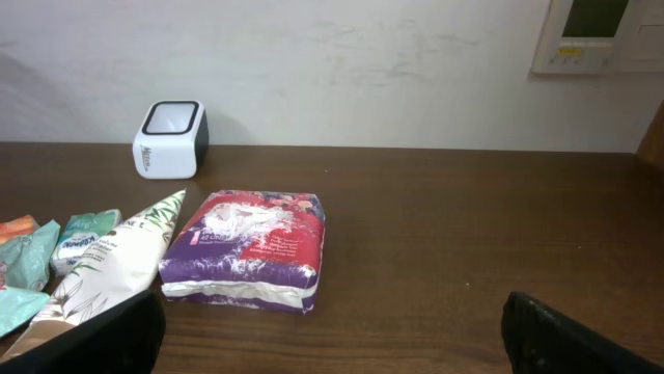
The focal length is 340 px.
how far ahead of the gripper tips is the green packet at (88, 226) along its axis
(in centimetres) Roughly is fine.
23 centimetres

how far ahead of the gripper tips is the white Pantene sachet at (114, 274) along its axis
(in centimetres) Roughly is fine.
16 centimetres

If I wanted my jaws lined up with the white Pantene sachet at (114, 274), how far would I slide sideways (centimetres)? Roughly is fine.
Left 19 centimetres

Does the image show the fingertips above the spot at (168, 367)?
Yes

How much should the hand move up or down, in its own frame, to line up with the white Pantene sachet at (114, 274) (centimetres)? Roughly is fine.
Down 12 centimetres

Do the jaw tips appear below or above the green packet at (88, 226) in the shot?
Below

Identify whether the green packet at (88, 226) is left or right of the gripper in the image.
Left

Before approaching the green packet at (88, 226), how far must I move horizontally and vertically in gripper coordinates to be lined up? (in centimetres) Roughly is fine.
Left 26 centimetres / down 12 centimetres

